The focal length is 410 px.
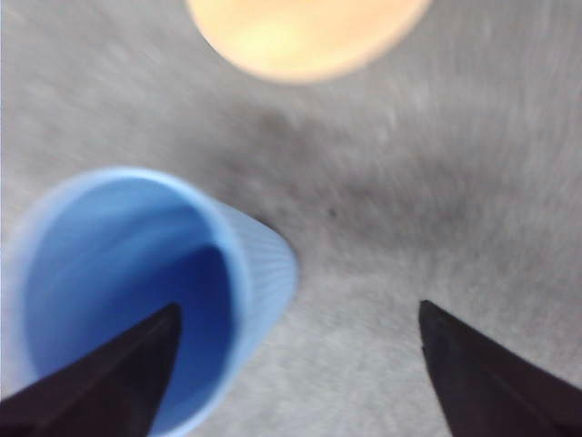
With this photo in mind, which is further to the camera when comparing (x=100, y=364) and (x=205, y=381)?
(x=205, y=381)

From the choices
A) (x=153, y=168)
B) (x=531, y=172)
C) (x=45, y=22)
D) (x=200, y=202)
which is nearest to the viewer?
(x=200, y=202)

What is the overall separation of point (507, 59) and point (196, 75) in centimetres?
16.8

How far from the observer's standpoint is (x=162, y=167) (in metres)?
0.24

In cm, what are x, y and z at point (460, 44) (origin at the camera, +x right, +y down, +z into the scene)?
(8.2, -8.7, 20.9)

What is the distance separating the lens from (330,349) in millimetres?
214

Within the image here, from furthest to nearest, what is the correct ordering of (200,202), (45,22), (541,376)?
(45,22), (200,202), (541,376)

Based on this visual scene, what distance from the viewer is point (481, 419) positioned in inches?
3.54

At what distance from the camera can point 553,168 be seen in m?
0.19

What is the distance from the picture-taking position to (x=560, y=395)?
76 mm

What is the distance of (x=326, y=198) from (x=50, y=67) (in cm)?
20.6

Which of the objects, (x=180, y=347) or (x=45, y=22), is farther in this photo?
(x=45, y=22)

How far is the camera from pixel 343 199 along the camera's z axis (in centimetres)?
21.8

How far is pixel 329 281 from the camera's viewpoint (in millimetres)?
217

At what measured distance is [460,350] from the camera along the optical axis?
97 mm

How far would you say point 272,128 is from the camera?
23.0cm

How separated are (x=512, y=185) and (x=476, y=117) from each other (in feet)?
0.12

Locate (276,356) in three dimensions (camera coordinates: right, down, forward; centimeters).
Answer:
(-1.2, 7.5, 22.1)

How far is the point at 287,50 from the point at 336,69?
0.093ft

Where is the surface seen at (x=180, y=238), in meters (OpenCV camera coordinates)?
(-0.057, 0.010, 0.199)

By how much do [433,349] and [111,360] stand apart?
8.0cm

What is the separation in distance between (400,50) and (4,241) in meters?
0.27

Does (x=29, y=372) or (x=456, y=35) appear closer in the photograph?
(x=29, y=372)
